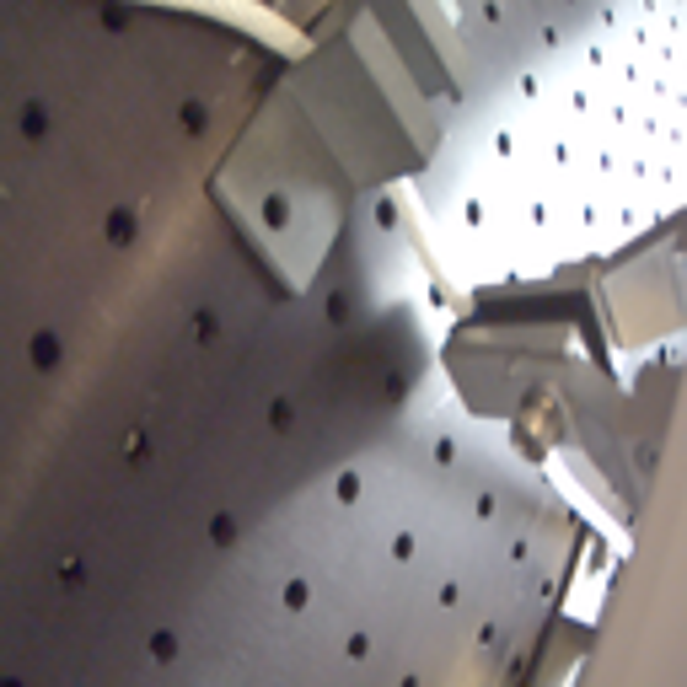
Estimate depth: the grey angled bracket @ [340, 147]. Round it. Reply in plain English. The grey angled bracket @ [340, 147] appears at a camera distance of 0.13 meters.
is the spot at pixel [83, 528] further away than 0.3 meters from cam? No
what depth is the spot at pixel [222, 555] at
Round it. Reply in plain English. As far as I can tell, the spot at pixel [222, 555] is 0.12 meters from the camera.
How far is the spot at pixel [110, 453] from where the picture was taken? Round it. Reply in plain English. The camera's distance to the spot at pixel [110, 453] comes out to 0.11 meters.
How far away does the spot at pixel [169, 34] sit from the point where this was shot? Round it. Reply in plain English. From the lens, the spot at pixel [169, 34] is about 0.11 meters away.
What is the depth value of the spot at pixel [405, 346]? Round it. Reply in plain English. The camera is separated from the spot at pixel [405, 346] by 0.15 meters.
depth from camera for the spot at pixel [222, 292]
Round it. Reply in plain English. Relative to the camera, the spot at pixel [222, 292] sits at a depth of 0.12 meters.
